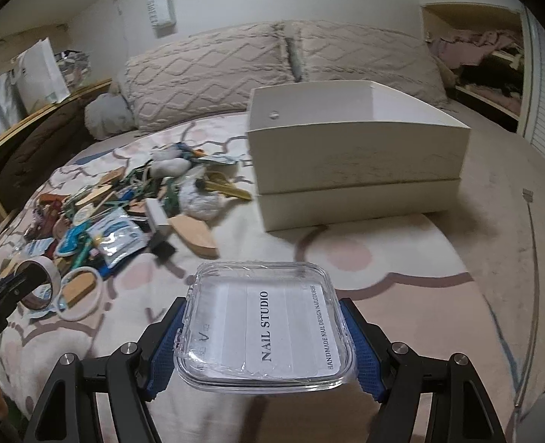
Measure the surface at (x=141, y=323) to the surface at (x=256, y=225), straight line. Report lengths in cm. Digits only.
16.8
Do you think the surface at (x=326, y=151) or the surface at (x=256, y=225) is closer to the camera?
surface at (x=326, y=151)
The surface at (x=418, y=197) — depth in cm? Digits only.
23.9
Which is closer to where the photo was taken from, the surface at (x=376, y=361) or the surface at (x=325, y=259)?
surface at (x=376, y=361)
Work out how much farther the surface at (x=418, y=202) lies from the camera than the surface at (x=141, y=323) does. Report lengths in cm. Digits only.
6.5
